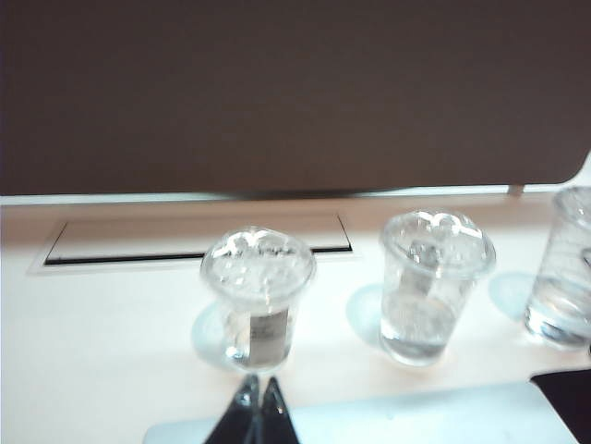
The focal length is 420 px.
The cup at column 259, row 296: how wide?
3.0 inches

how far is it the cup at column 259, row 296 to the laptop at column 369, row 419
5.2 inches

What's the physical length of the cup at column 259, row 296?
5.2 inches

